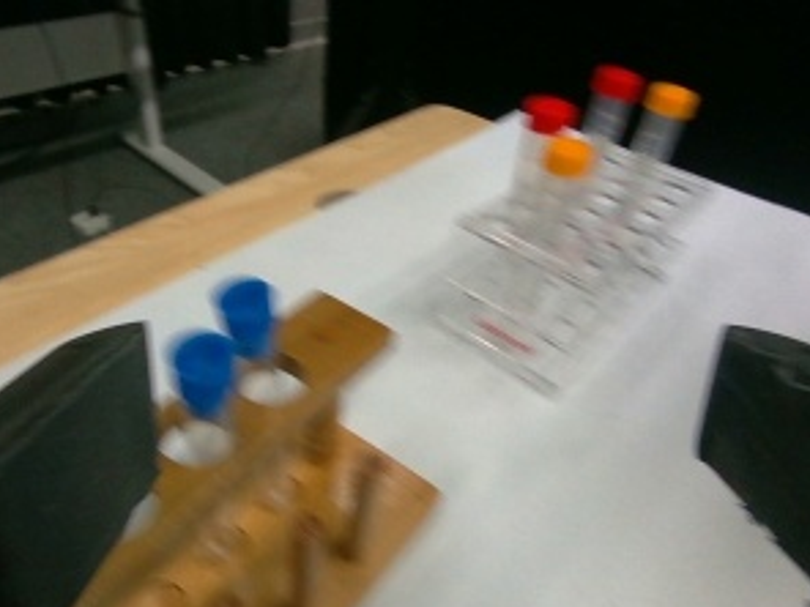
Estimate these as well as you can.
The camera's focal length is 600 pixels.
1. If the wrist turned the camera away from the orange cap at (x=671, y=102), would it be turning right or left?
left
2. If the two objects were actually the same size, which would look smaller in the image, the blue cap at (x=201, y=356) or the orange cap at (x=671, y=102)?
the orange cap
3. With the photo rotated by two full turns, is the orange cap at (x=671, y=102) to the right or left of the blue cap at (x=201, y=356)?
right
4. If a lamp at the camera lit two equally pale objects, which would get less light, the orange cap at (x=671, y=102) or the blue cap at (x=201, y=356)?
the orange cap
